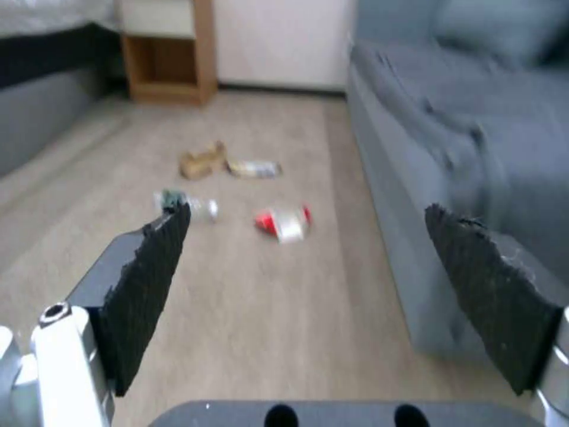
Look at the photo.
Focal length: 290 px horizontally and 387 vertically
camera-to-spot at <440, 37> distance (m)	1.37
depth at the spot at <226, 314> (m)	0.59
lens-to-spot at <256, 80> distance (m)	1.83
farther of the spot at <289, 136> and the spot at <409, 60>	spot at <289, 136>
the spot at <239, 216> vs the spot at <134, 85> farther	spot at <134, 85>
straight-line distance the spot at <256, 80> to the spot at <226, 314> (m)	1.47
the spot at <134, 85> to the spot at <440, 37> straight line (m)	1.59
